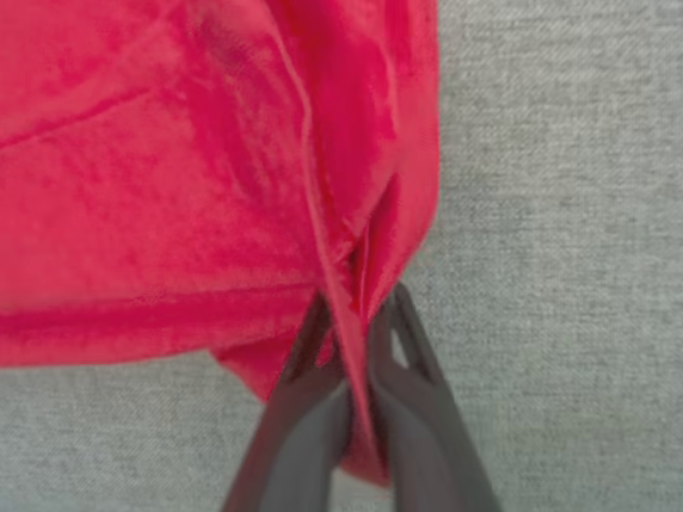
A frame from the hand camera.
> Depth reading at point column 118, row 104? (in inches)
I'd say 4.6 in.
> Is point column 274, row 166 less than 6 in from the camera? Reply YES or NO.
YES
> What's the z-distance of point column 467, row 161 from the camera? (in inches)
4.4 in or so.
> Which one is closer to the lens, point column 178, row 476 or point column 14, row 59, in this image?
Point column 14, row 59.
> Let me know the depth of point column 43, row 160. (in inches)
Maybe 4.8 in.
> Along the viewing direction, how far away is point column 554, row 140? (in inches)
Maybe 4.3 in.
